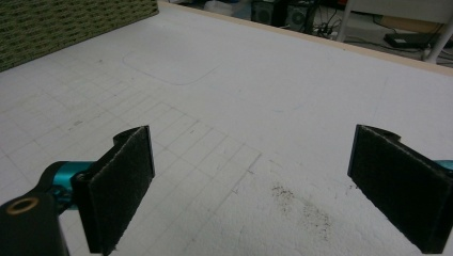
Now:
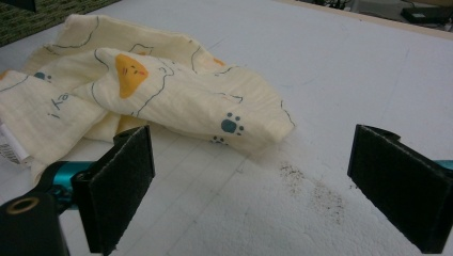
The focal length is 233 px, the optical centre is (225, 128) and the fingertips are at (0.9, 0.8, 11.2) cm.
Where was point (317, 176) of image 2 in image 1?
[306, 196]
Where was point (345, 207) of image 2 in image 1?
[332, 225]
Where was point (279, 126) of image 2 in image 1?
[270, 148]
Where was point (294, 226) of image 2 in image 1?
[285, 243]
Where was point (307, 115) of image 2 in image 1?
[296, 139]
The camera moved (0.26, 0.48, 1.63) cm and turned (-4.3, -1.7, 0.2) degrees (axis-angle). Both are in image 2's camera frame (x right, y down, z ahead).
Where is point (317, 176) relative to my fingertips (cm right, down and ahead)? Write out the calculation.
Match in image 1: (306, 196)
Lens distortion: small
With the camera's turn undone = (306, 196) rotated by (4.3, 1.7, -0.2) degrees = (312, 178)
Disparity in x = 312 - 317 = -5 px, too small to triangulate
Depth ≈ 16.8 cm
Right of the camera = (x - centre x) × depth / focal length = (317 - 225) × 16.8 / 233 = 6.6 cm
Down from the camera = (y - centre y) × depth / focal length = (176 - 128) × 16.8 / 233 = 3.5 cm
From the fingertips = (right, down, depth) - fingertips = (6.6, 3.5, 16.8) - (0.9, 0.8, 11.2) = (5.7, 2.7, 5.6) cm
Is that point where the fingertips would close? no
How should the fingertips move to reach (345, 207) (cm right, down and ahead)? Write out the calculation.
Match in image 1: (332, 225)
Lens distortion: small
With the camera's turn undone = (332, 225) rotated by (4.3, 1.7, -0.2) degrees = (338, 206)
Disparity in x = 338 - 345 = -7 px, too small to triangulate
Depth ≈ 15.2 cm
Right of the camera = (x - centre x) × depth / focal length = (345 - 225) × 15.2 / 233 = 7.8 cm
Down from the camera = (y - centre y) × depth / focal length = (207 - 128) × 15.2 / 233 = 5.2 cm
From the fingertips = (right, down, depth) - fingertips = (7.8, 5.2, 15.2) - (0.9, 0.8, 11.2) = (6.9, 4.4, 4.0) cm
Is that point where the fingertips would close? no
